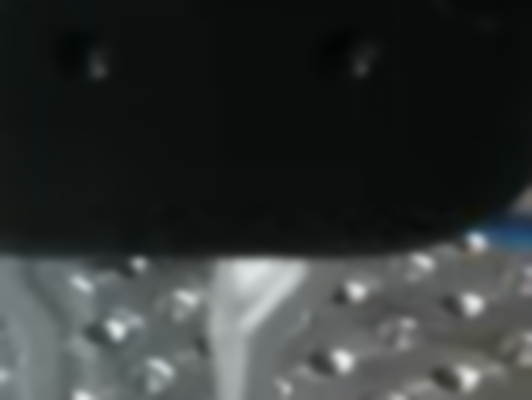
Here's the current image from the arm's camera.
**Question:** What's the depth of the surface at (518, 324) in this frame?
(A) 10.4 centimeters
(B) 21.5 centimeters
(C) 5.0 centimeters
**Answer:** B

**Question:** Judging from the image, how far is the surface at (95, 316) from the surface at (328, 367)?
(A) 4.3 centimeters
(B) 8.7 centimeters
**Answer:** A

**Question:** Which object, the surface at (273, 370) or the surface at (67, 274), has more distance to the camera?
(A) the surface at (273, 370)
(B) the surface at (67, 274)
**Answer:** B

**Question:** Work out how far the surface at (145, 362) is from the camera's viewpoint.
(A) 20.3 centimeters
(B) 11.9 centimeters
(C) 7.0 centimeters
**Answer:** A

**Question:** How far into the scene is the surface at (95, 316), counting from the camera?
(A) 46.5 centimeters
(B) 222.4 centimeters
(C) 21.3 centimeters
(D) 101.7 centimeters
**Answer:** C

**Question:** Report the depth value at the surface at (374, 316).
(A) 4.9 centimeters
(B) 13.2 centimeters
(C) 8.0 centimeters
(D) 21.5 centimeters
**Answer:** D

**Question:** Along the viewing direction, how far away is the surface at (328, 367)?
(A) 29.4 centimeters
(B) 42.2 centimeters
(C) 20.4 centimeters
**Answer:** C

